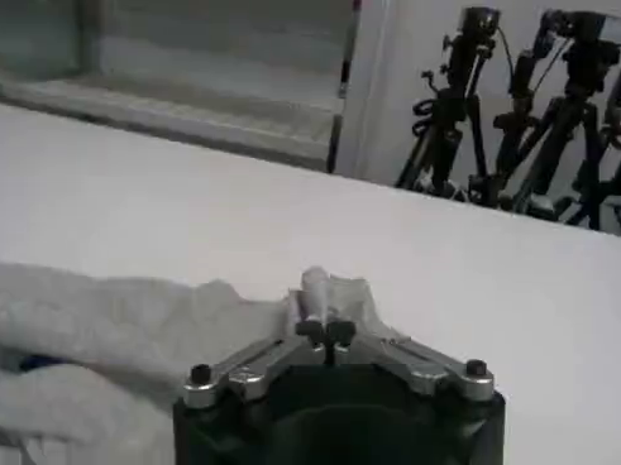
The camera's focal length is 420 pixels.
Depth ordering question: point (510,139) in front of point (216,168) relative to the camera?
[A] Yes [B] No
B

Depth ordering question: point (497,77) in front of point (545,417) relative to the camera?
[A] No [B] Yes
A

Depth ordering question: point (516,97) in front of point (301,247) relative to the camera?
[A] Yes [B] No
B

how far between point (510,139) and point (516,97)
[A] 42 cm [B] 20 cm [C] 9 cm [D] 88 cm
C

